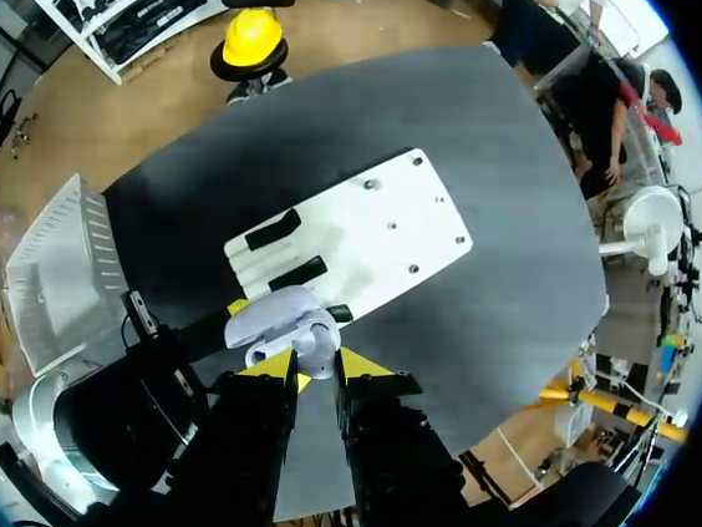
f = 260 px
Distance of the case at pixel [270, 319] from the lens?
The estimated depth of the case at pixel [270, 319] from the camera is 11.1 cm.
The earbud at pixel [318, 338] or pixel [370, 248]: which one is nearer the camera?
Looking at the earbud at pixel [318, 338] and pixel [370, 248], what sits nearer the lens is the earbud at pixel [318, 338].
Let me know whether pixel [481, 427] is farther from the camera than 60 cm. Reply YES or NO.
NO.
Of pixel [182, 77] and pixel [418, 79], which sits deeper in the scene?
Of pixel [182, 77] and pixel [418, 79], the one sitting further away is pixel [182, 77].
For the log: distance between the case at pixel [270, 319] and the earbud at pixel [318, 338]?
As the crow flies, the case at pixel [270, 319] to the earbud at pixel [318, 338] is 2.2 cm.
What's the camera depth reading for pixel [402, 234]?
Relative to the camera, pixel [402, 234] sits at a depth of 33.3 cm.
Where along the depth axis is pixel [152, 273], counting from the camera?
From the look of it, pixel [152, 273] is 29.3 cm from the camera.
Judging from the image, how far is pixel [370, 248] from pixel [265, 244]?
A straight line from pixel [370, 248] to pixel [265, 244] would be 12.7 cm long.
